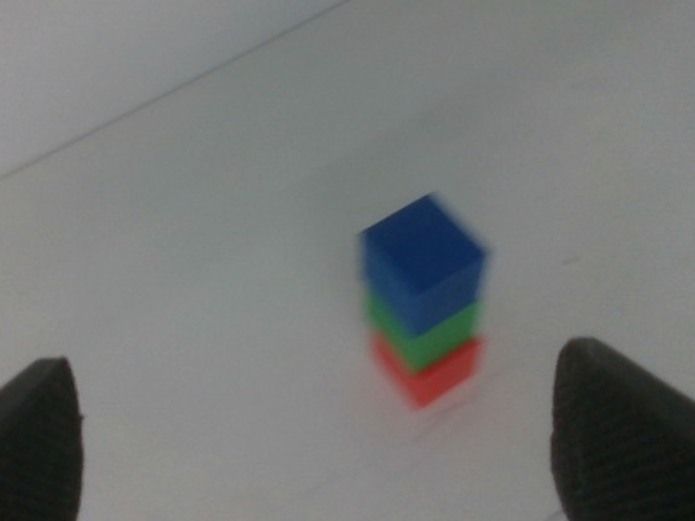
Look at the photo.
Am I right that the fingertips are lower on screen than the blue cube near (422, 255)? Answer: yes
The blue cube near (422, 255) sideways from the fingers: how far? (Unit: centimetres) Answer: right by 6 cm
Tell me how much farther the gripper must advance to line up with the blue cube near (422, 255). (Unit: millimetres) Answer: approx. 280 mm
